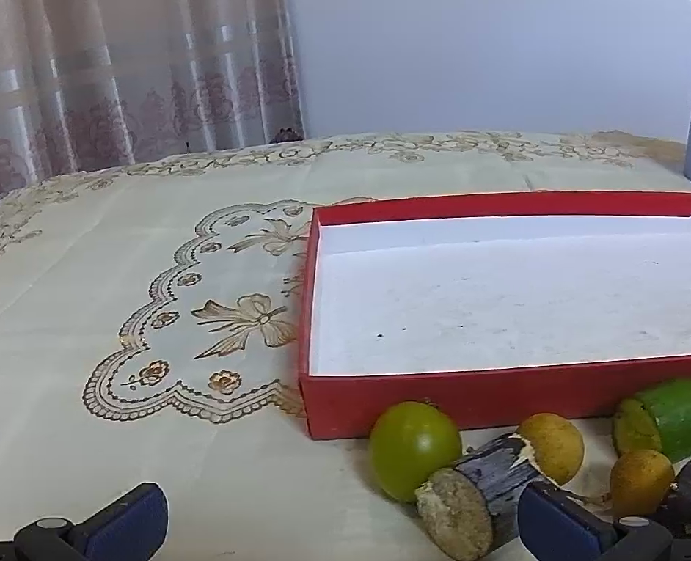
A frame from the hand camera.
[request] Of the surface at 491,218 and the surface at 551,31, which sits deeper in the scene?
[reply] I think the surface at 551,31.
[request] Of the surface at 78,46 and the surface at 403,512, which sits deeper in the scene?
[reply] I think the surface at 78,46.
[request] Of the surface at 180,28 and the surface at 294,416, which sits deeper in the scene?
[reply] I think the surface at 180,28.
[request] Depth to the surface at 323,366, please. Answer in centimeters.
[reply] That's 26.5 cm.
